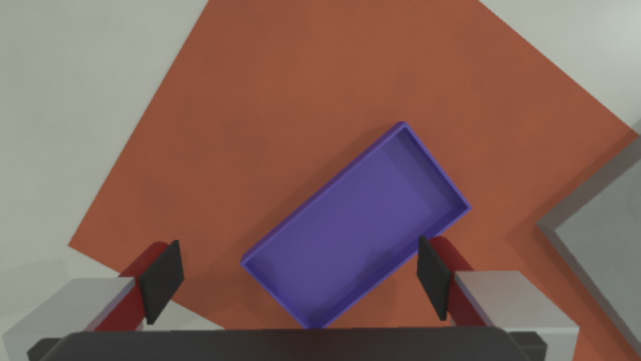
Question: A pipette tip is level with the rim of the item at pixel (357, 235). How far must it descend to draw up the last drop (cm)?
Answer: 1.0

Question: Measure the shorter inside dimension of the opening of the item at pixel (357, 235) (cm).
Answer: 5.8

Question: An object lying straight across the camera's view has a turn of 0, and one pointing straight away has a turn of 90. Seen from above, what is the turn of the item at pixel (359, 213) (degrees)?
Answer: 40

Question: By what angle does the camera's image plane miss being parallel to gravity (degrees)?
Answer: 78

